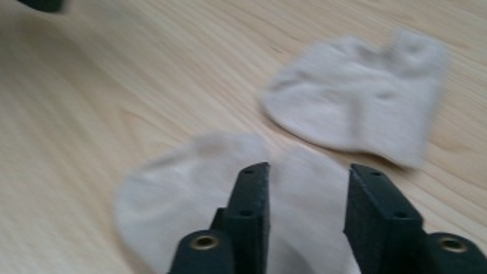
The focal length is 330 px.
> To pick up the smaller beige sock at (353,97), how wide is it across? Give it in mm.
I'd put it at 86 millimetres.
